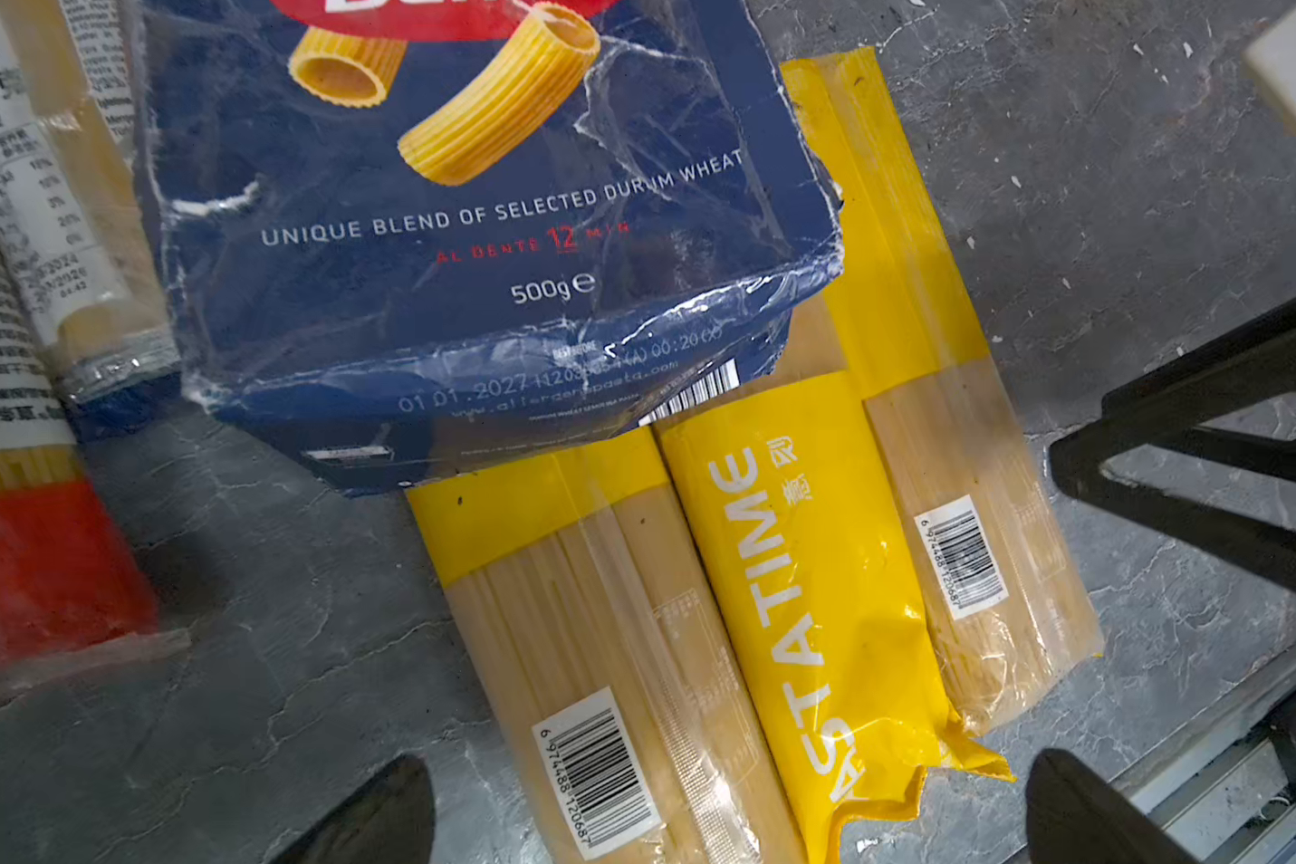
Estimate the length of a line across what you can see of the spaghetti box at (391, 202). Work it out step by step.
True span: about 14.2 cm
Edges: (146, 219), (816, 175)
Apparent span = sqrt((816 - 146)^2 + (219 - 175)^2) = 671 px
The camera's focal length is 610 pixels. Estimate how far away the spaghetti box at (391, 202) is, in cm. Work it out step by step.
Distance = focal length * true span / apparent span = 610 * 14.2 / 671 = 12.9 cm
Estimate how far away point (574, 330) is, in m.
0.132
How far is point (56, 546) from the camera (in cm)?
14.6
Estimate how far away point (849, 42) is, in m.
0.305
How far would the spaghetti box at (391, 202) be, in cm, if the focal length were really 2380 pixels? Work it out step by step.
Distance = focal length * true span / apparent span = 2380 * 14.2 / 671 = 50.4 cm
